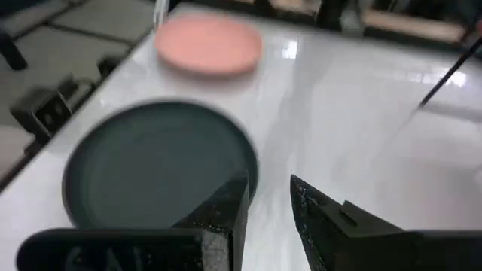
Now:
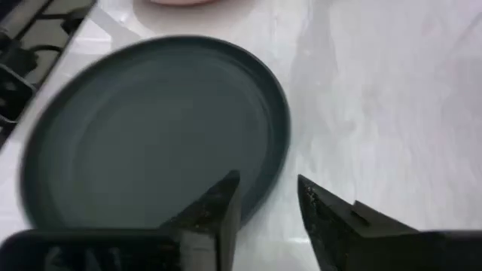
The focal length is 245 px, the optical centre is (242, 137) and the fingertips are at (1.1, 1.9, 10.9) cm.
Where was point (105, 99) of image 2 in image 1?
[128, 138]
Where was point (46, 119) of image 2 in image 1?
[82, 147]
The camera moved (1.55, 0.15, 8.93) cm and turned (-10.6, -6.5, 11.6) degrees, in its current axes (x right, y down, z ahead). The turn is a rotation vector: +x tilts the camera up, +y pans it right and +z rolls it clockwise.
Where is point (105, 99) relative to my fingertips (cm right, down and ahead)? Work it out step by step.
In image 1: (128, 138)
Lens distortion: small
Without the rotation = (128, 138) rotated by (10.6, 6.5, -11.6) degrees = (157, 113)
Shift in x = 157 - 105 = 52 px
Pixels from centre = 157 - 242 = -85 px
Depth = (focal length · move right - pixels from centre · move ahead) / shift = (245 · 1.55 - (-85) · 8.93) / 52 = (379.75 - (-759.05)) / 52 = 1138.8 / 52 = 21.9 cm
Right of the camera = (x - centre x) · depth / focal length = (105 - 242) · 21.9 / 245 = -12.2 cm
Down from the camera = (y - centre y) · depth / focal length = (99 - 137) · 21.9 / 245 = -3.4 cm
From the fingertips = (right, down, depth) - fingertips = (-12.2, -3.4, 21.9) - (1.1, 1.9, 10.9) = (-13.3, -5.3, 11.0) cm
Between the fingers? no
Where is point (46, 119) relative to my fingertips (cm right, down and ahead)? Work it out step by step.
In image 1: (82, 147)
Lens distortion: small
Without the rotation = (82, 147) rotated by (10.6, 6.5, -11.6) degrees = (120, 130)
Shift in x = 120 - 46 = 74 px
Pixels from centre = 120 - 242 = -122 px
Depth = (focal length · move right - pixels from centre · move ahead) / shift = (245 · 1.55 - (-122) · 8.93) / 74 = (379.75 - (-1089.46)) / 74 = 1469.21 / 74 = 19.9 cm
Right of the camera ≈ -16.1 cm
Down from the camera ≈ -1.5 cm
From the fingertips = (right, down, depth) - fingertips = (-16.1, -1.5, 19.9) - (1.1, 1.9, 10.9) = (-17.2, -3.4, 9.0) cm
Between the fingers? no
